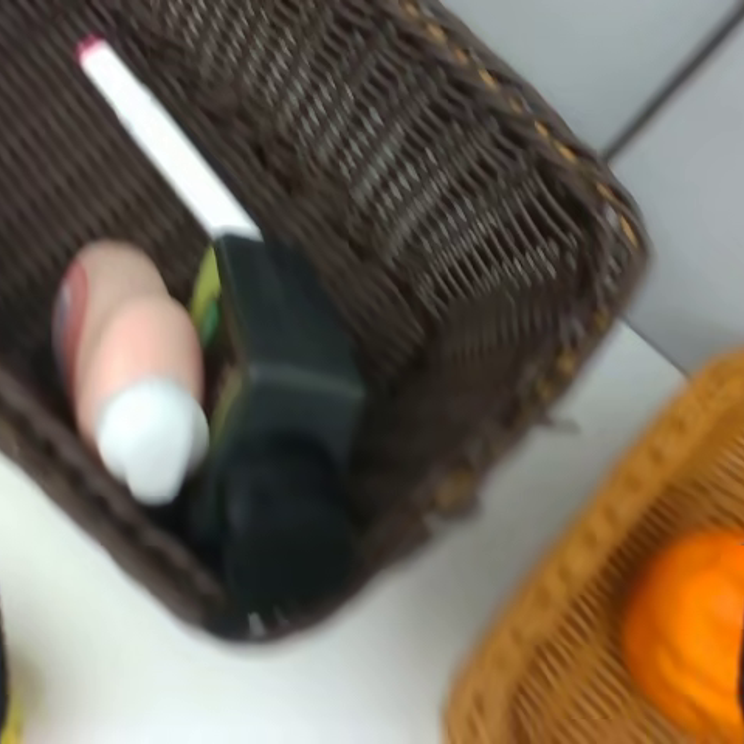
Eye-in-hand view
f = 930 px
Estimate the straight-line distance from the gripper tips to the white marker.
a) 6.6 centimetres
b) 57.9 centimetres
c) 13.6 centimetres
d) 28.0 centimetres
d
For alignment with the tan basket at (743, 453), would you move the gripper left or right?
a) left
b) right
b
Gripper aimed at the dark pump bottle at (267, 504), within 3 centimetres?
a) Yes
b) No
b
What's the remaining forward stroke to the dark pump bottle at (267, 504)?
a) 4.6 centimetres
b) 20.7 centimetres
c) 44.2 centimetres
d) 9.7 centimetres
d
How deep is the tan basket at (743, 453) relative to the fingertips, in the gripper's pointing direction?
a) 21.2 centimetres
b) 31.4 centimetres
a
